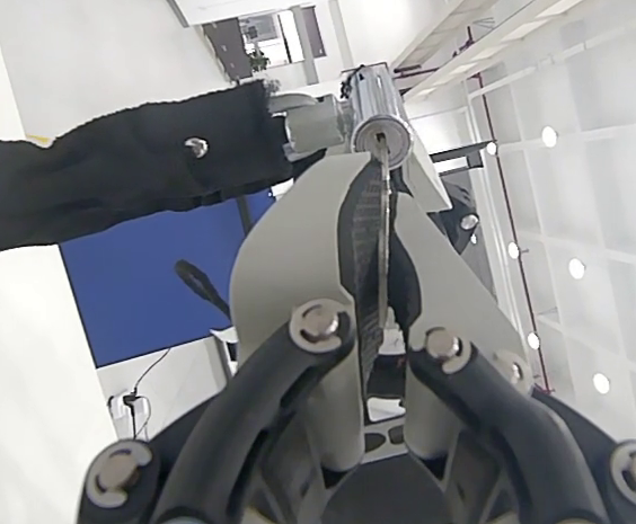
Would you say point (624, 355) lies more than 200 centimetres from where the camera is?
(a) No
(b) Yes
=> (b)
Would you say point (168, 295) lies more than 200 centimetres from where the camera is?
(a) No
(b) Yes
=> (a)
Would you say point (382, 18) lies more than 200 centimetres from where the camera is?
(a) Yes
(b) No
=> (a)
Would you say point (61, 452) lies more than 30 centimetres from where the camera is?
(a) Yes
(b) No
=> (a)
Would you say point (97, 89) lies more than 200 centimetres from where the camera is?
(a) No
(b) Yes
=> (b)
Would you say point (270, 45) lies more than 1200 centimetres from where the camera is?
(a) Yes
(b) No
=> (b)
